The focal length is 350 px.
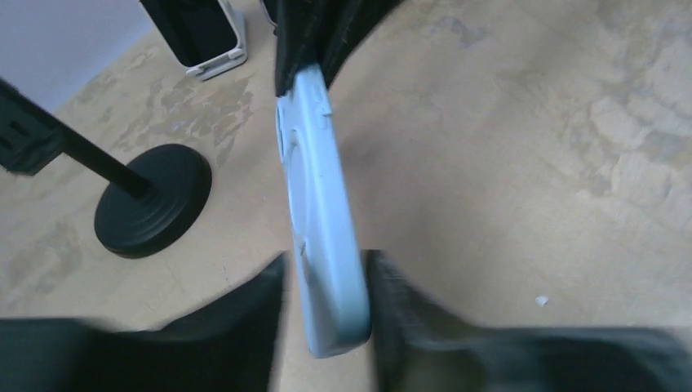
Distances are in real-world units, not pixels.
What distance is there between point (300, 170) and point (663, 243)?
0.193 metres

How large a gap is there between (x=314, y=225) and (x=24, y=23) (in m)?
0.562

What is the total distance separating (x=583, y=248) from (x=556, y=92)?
120 millimetres

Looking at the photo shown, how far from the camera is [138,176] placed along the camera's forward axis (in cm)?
29.5

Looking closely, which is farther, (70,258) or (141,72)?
(141,72)

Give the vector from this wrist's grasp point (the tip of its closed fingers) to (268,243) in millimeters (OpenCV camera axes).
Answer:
(-54, 8, 111)

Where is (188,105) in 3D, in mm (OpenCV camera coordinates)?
(-179, -103, 384)

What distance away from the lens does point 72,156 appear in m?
0.251

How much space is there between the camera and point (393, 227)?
235mm

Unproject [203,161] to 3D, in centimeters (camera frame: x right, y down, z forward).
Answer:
(-13.3, -3.4, 31.6)

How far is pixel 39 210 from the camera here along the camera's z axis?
1.213 feet

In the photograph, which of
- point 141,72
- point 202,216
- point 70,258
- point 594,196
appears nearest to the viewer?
point 594,196

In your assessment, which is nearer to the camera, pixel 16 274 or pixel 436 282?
pixel 436 282

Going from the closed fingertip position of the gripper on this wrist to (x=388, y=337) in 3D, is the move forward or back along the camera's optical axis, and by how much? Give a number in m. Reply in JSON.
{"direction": "back", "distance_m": 0.067}

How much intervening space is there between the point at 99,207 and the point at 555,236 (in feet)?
1.195

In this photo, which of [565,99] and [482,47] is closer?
[565,99]

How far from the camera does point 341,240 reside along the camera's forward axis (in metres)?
0.118

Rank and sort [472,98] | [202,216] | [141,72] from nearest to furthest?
[472,98], [202,216], [141,72]

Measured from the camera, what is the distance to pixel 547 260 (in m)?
0.196

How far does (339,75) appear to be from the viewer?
33.1 centimetres

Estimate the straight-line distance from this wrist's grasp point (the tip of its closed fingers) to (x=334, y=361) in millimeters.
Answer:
88

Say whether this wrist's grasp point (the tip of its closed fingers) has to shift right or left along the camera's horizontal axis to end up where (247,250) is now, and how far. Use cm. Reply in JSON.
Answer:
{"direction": "left", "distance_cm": 6.9}

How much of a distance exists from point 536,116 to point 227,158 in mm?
256

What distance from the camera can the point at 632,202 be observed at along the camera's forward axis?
0.198m

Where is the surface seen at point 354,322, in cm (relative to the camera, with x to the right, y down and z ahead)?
(0.1, 3.8, 10.8)

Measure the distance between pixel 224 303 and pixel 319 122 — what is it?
78 millimetres

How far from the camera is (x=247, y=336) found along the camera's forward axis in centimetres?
7.7
